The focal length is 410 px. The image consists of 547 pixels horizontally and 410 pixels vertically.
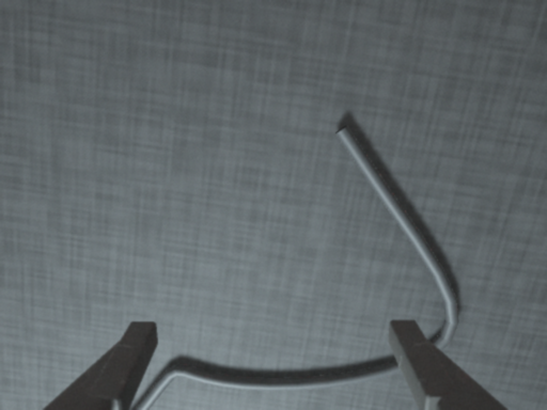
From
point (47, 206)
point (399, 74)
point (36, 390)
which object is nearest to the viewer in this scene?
point (399, 74)

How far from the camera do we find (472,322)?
22.1 cm

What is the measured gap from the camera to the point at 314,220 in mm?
208

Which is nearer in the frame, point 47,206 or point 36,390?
point 47,206

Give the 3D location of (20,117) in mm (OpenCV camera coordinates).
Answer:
(-122, -42, 199)

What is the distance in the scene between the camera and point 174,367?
0.23 meters

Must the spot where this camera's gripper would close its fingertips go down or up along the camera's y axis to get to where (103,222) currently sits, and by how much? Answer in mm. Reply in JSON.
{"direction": "up", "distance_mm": 25}

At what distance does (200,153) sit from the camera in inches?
7.92

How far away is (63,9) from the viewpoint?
0.610ft

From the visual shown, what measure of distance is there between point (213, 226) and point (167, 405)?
0.11m

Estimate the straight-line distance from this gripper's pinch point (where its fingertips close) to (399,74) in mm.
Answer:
135

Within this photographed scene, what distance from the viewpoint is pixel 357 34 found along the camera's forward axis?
185 mm

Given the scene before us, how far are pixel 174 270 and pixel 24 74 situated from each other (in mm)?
118

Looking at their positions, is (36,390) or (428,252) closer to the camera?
(428,252)

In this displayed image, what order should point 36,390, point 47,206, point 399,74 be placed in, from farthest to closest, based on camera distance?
point 36,390
point 47,206
point 399,74

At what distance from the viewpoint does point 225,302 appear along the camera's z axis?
0.727ft

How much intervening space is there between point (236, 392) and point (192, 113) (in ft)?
0.52

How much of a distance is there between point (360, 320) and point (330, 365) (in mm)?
32

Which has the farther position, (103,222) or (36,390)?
(36,390)

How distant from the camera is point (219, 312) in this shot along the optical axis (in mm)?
223

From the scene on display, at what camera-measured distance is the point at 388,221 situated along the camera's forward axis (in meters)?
0.21

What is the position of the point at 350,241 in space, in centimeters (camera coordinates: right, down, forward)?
(4.0, 1.9, 21.1)

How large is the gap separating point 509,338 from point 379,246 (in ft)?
0.29

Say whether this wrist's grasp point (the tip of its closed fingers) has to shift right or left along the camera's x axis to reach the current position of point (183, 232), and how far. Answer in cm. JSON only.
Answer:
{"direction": "left", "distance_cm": 4.6}

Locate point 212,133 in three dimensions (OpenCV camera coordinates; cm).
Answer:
(-3.0, -3.4, 19.8)

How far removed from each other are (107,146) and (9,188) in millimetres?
57

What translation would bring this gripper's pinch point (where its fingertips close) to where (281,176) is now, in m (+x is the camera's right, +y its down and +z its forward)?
(0.004, -0.048, 0.092)
